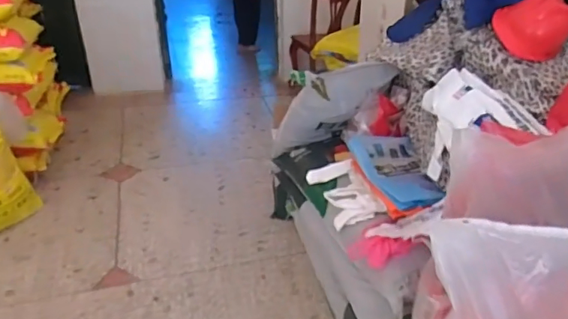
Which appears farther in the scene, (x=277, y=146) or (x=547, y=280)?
(x=277, y=146)

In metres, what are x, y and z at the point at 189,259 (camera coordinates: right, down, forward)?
(-0.333, 0.367, 1.859)

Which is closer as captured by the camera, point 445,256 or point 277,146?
point 445,256

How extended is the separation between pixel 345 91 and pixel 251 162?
2.679 ft

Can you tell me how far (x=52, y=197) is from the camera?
221.5cm

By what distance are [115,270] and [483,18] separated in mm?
1492

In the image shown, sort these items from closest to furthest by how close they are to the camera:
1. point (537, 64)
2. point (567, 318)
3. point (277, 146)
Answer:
point (567, 318) → point (537, 64) → point (277, 146)

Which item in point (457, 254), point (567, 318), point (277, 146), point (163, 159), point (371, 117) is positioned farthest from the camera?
point (163, 159)

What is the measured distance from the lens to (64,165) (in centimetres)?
244.1

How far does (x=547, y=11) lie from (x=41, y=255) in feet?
6.057

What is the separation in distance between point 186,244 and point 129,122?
1111 mm

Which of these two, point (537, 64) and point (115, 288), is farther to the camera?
point (115, 288)

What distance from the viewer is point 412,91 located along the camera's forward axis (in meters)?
1.633

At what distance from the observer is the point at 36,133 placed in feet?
7.418

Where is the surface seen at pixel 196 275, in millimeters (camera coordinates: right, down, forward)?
(-297, 411, 1796)

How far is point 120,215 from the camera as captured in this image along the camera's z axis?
210.2 cm

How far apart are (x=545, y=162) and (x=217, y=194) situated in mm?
1436

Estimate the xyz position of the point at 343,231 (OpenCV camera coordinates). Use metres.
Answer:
(0.183, 0.219, 1.468)

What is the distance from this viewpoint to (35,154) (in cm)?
227.3

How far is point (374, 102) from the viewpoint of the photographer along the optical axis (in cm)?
160.8

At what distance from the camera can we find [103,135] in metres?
2.681

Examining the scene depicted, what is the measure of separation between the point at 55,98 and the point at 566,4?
7.765ft

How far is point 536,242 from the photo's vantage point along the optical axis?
83.3cm
